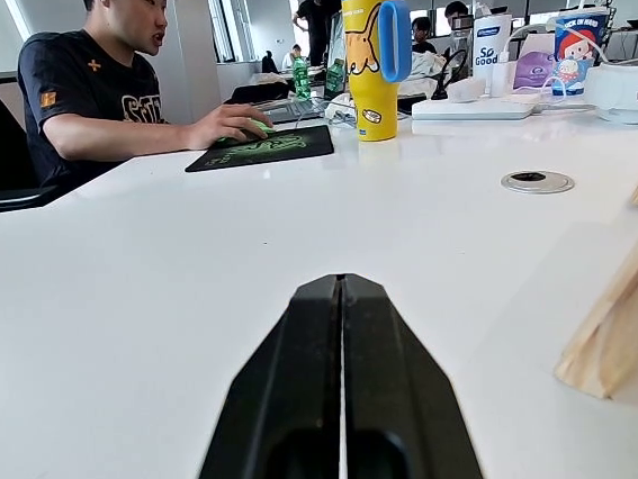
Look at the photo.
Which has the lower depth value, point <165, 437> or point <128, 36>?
point <165, 437>
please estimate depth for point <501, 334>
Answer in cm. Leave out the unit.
15.8
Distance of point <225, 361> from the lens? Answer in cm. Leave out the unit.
17.0
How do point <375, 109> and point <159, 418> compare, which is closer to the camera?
point <159, 418>
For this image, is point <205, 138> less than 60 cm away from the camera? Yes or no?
No
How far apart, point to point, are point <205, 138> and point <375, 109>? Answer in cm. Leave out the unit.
36.6
